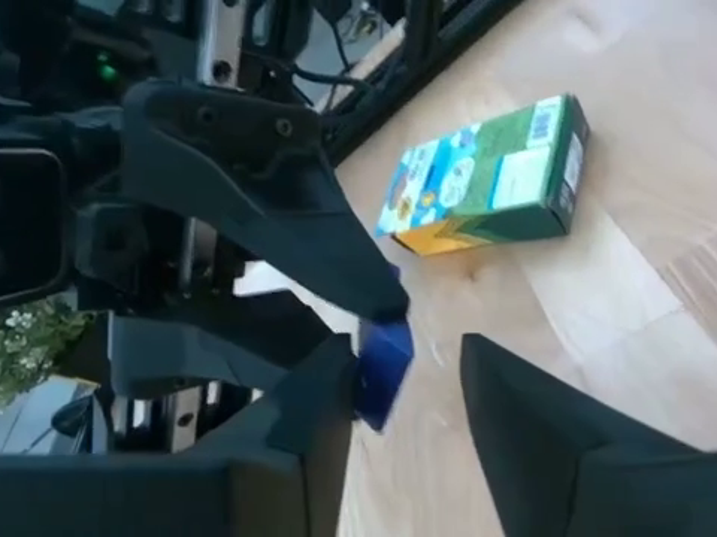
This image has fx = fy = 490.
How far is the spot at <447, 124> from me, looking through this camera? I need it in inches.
14.6
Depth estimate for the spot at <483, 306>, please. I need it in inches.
9.8
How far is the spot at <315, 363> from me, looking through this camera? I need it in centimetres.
8.9
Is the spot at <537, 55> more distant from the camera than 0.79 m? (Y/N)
N
